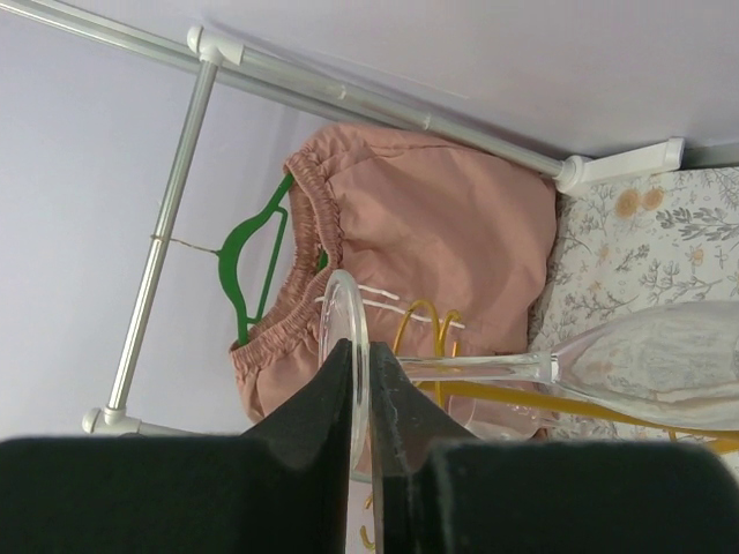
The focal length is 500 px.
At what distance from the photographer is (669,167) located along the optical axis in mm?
570

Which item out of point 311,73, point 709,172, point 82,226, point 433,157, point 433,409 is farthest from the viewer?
point 82,226

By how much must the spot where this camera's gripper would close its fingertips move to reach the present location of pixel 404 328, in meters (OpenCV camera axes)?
(0.048, 0.048, 0.511)

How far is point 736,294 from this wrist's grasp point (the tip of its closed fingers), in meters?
0.47

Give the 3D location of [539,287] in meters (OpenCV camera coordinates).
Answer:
(0.247, 0.016, 0.726)

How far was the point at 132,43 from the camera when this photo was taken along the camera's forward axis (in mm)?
700

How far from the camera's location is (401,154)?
0.65m

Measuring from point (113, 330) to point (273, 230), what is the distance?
341mm

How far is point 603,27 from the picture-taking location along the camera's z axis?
1.235 feet

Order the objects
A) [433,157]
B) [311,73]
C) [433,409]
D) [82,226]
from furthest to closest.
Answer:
[82,226], [433,157], [311,73], [433,409]

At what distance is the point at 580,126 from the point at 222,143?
0.51 m

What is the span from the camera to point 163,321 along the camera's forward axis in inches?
30.45

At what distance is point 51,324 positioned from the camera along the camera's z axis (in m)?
0.76

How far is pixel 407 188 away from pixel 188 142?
0.27m

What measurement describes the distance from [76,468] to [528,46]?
1.591ft

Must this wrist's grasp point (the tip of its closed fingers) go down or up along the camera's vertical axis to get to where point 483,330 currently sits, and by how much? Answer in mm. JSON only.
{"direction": "down", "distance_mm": 55}

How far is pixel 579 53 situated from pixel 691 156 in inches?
9.63

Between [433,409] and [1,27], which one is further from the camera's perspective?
[1,27]

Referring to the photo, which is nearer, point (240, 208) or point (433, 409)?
point (433, 409)

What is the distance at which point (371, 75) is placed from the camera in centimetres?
61.1

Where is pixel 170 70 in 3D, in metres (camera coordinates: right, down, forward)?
(-0.298, -0.308, 0.744)

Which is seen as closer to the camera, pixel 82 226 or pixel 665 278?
pixel 665 278

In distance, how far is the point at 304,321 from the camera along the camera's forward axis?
2.048 ft

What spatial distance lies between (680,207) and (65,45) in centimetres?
83.5

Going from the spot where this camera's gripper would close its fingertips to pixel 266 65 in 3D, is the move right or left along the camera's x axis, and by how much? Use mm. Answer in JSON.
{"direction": "left", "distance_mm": 122}

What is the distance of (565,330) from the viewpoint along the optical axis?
2.253ft

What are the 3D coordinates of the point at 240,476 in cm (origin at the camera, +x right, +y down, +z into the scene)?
(-0.8, 1.3, 3.1)
